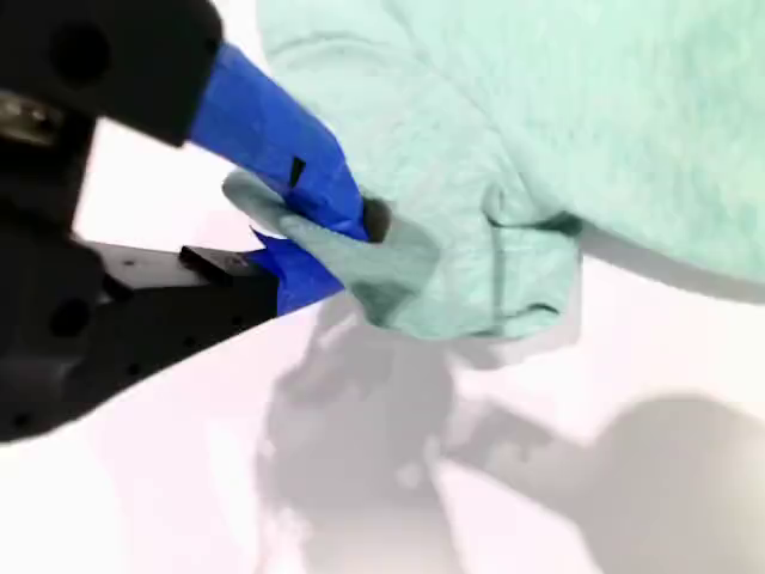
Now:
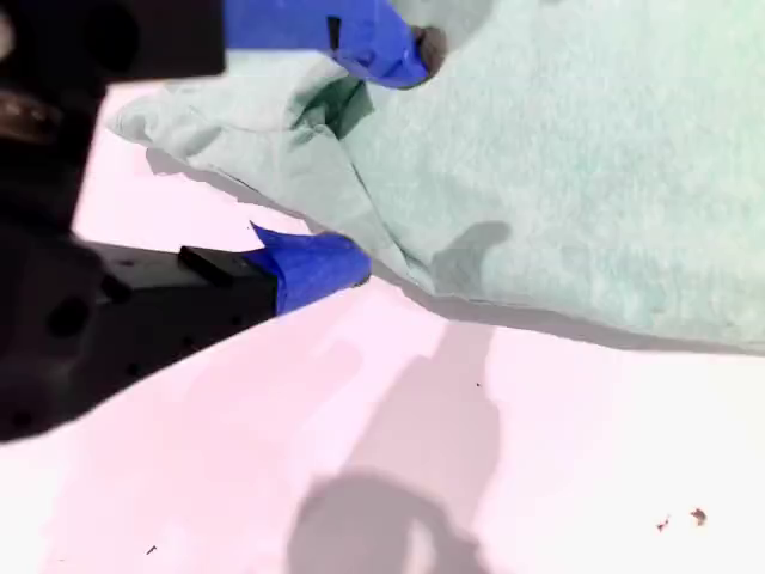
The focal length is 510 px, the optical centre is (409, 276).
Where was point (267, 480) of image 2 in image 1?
out of view
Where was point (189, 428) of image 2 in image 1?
[502, 503]
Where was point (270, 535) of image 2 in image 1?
out of view
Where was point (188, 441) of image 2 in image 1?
[507, 527]
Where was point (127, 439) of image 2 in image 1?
[367, 488]
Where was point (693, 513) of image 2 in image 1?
out of view
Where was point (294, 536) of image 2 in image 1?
out of view
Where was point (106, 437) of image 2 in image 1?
[326, 475]
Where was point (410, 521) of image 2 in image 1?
out of view
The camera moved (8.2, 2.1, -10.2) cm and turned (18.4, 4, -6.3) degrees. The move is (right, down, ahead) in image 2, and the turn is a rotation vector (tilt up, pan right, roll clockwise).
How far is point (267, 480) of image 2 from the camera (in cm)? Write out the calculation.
Match in image 1: out of view, so can't triangulate
Depth by eye ≈ 15.7 cm
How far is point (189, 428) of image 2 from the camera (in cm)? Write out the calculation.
Match in image 1: (502, 503)
Lens distortion: too large to triangulate
Depth by eye ≈ 18.4 cm
